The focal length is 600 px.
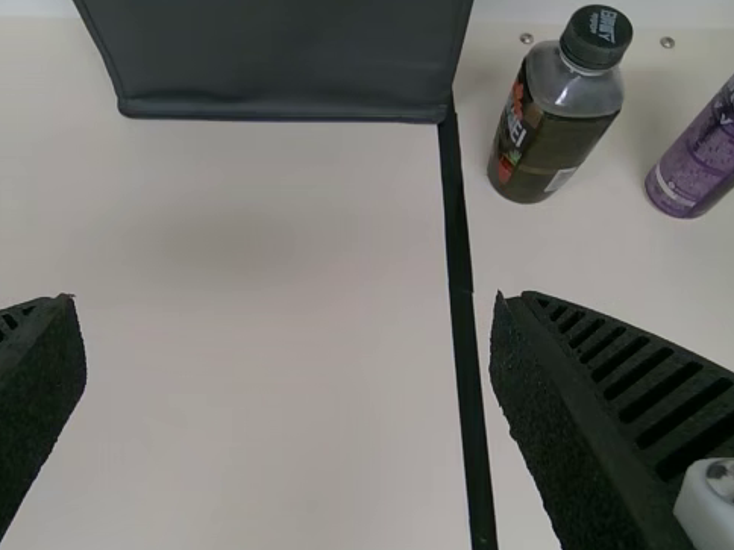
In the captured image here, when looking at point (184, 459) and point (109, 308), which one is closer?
point (184, 459)

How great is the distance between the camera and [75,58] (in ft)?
1.817

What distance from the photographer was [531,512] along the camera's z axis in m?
0.414

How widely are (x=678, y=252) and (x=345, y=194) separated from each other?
11.25 inches

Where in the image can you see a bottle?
(557, 112)

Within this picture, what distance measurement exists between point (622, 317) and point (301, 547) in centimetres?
30.2

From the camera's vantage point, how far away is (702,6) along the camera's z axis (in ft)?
2.002

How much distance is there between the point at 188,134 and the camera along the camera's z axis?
52.6 cm

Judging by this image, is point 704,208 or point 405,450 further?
point 704,208

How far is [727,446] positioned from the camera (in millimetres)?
74

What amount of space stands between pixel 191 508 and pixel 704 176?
17.91 inches

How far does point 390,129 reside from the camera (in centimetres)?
54.5

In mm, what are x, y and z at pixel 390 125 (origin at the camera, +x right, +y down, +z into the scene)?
(21, -137, 547)

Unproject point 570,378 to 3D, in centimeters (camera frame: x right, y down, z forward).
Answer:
(2.9, 1.5, 8.8)

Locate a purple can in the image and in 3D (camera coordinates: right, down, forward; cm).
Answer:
(731,129), at (25.7, -10.3, 43.3)

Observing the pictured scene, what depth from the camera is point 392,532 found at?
402 mm

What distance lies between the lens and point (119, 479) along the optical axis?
1.313ft

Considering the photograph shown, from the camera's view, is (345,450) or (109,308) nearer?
(345,450)

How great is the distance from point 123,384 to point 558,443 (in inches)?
15.85
